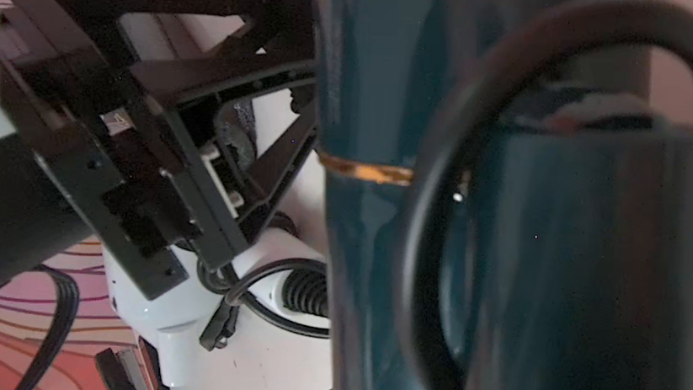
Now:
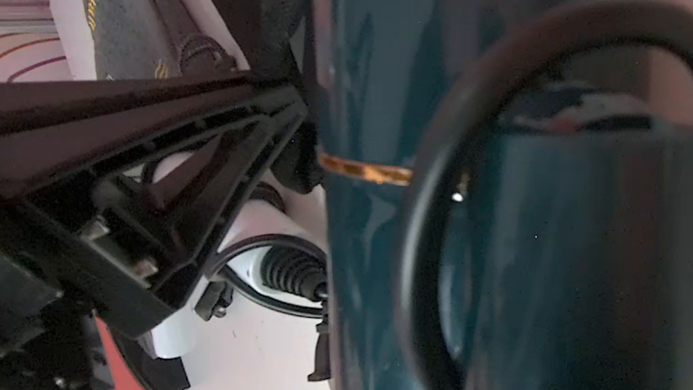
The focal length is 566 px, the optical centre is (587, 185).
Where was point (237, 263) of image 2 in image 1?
[257, 287]
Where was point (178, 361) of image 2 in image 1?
out of view
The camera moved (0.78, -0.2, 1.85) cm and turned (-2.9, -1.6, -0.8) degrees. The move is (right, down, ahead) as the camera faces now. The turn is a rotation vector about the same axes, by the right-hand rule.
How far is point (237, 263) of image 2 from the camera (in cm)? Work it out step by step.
Same point in image 1: (257, 287)
Lens distortion: small, but non-square pixels can throw off triangulation
Depth by eye ≈ 27.1 cm
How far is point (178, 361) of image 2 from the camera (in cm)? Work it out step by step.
Same point in image 1: out of view, so can't triangulate
Depth by eye ≈ 62.1 cm
